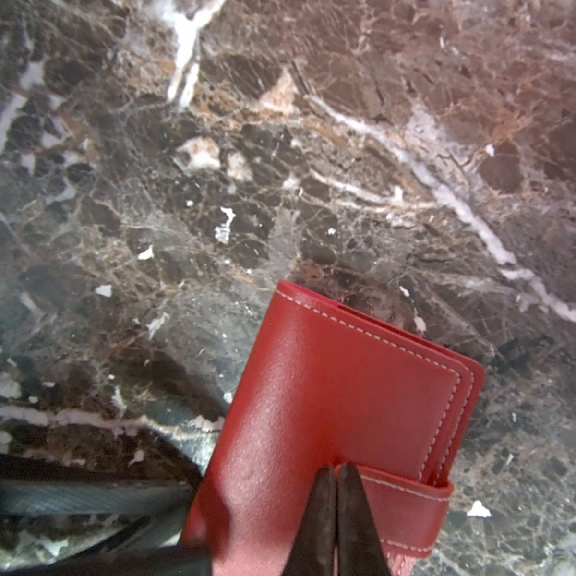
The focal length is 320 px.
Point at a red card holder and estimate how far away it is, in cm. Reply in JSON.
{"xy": [351, 390], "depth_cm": 10.2}
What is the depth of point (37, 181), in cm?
12.0
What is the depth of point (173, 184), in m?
0.120
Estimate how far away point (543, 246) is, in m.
0.120
